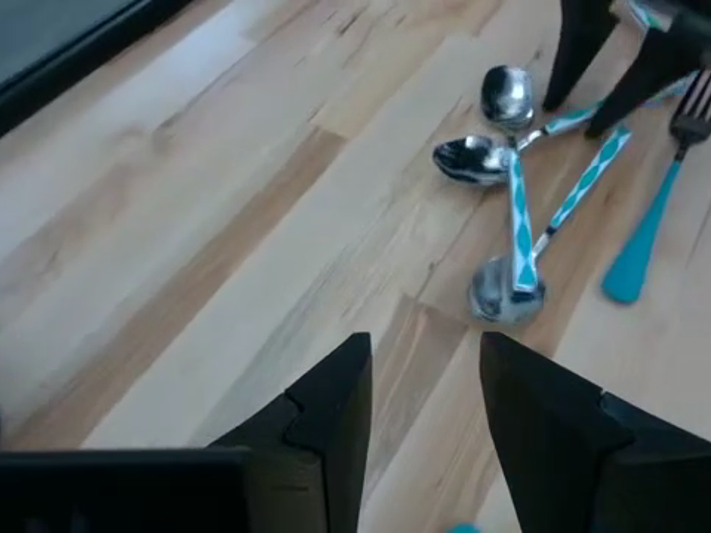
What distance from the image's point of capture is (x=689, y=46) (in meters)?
0.26

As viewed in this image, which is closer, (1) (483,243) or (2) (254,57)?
(1) (483,243)

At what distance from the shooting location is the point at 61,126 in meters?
0.36

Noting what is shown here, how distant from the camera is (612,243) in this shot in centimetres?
26.9

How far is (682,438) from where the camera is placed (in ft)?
0.19

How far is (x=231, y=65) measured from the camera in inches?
15.22

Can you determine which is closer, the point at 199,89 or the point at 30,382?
the point at 30,382

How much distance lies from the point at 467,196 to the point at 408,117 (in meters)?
0.08

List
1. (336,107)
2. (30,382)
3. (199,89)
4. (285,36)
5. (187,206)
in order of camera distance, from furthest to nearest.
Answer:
1. (285,36)
2. (199,89)
3. (336,107)
4. (187,206)
5. (30,382)

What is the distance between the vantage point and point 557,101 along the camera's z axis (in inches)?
12.84

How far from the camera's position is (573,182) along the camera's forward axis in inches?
11.59

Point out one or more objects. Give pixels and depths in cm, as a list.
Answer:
- solid-teal-handled fork [652, 222]: 27.1 cm

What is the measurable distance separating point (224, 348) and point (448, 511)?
0.14 metres

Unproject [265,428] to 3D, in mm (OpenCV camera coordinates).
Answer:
(-12, 22, 64)

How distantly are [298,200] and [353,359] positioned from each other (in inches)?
8.93

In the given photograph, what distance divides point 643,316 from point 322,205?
19.4 cm

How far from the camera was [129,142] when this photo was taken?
349 millimetres

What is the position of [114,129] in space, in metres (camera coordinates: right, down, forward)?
(-0.174, -0.100, 0.358)
